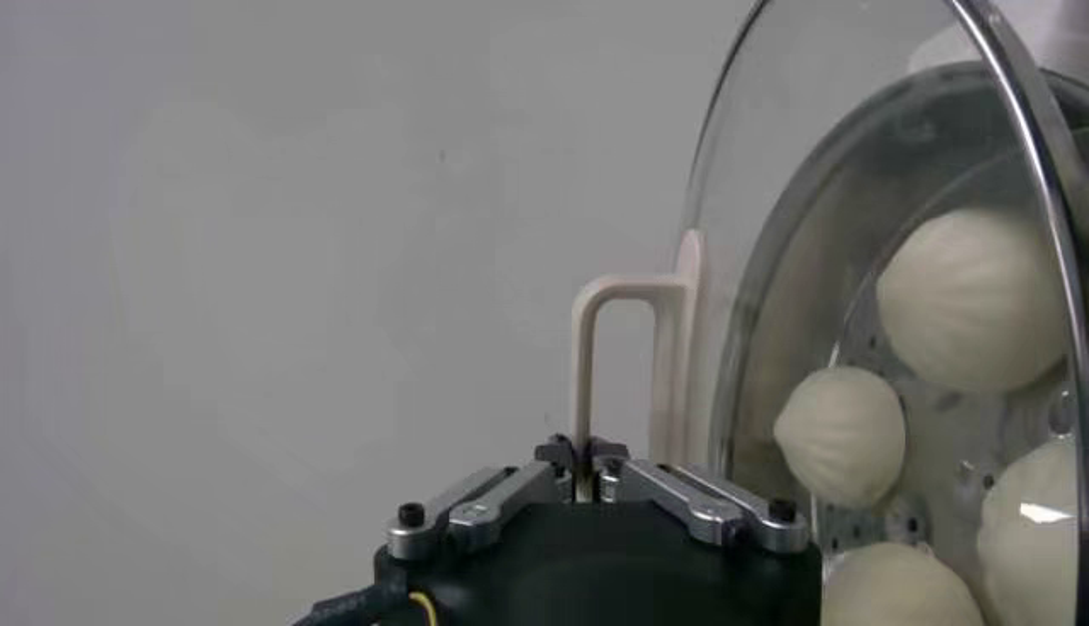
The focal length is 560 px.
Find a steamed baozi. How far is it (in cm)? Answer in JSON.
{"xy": [841, 417], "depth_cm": 29.6}
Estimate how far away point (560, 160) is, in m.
0.525
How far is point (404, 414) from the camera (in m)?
0.535
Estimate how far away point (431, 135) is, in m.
0.523
